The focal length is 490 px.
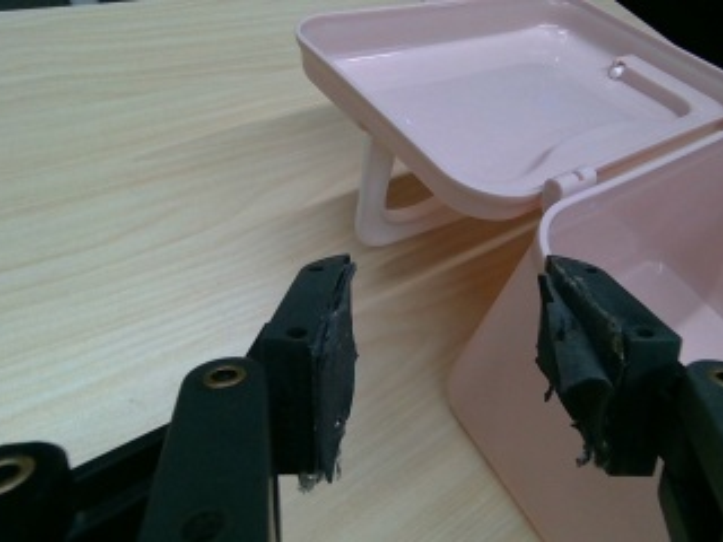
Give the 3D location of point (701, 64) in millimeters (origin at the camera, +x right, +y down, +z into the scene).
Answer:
(198, -121, 267)

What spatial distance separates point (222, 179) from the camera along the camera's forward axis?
0.316 m

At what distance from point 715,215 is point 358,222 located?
218mm

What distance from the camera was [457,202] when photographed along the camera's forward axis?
0.180m

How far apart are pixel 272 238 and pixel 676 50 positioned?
26.7 centimetres

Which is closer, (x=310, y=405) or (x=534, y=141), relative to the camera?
(x=310, y=405)

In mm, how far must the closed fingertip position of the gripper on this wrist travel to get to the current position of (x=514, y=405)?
107

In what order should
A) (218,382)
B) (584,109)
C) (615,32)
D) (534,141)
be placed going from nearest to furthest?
1. (218,382)
2. (534,141)
3. (584,109)
4. (615,32)

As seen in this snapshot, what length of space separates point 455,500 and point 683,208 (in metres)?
0.209

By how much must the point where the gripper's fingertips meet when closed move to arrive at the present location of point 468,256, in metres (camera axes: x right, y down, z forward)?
(0.049, -0.017, 0.198)

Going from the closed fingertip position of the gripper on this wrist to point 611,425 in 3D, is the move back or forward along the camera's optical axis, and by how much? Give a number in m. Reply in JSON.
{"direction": "back", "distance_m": 0.038}

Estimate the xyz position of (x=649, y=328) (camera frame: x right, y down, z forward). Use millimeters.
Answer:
(45, 9, 73)

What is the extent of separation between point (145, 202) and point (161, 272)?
52 mm

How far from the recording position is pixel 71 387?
231 mm

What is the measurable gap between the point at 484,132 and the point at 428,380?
131 mm

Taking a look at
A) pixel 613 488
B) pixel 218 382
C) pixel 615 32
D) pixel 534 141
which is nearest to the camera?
pixel 218 382

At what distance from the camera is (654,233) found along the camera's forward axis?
29.2 cm

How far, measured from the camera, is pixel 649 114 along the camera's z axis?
0.887 ft

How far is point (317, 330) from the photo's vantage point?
77 millimetres

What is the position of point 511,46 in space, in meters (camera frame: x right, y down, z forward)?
(0.096, -0.143, 0.304)

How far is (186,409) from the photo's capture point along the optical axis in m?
0.065

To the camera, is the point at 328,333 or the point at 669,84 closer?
the point at 328,333

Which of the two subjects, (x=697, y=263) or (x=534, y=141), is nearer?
(x=534, y=141)

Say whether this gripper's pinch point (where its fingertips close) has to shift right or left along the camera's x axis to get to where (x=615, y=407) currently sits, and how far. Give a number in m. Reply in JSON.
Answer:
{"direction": "right", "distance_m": 0.020}

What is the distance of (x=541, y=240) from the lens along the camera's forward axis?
5.86 inches

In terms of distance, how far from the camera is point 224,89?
0.367m
